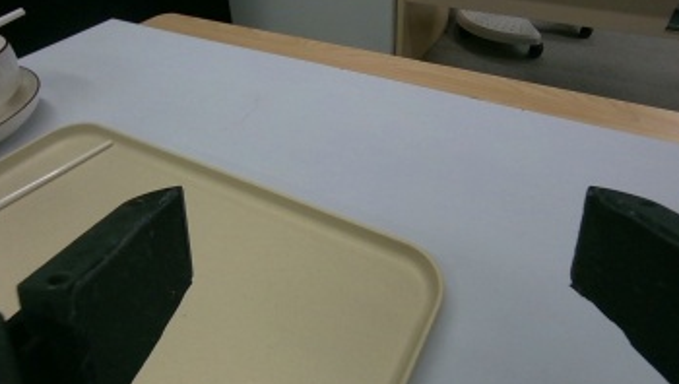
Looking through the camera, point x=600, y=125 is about 0.41 metres away.
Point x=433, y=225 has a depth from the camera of 0.30 metres.
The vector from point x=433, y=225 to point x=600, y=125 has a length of 0.24 metres.
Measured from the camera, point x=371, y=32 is 1.52 metres away.
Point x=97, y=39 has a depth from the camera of 0.58 metres.
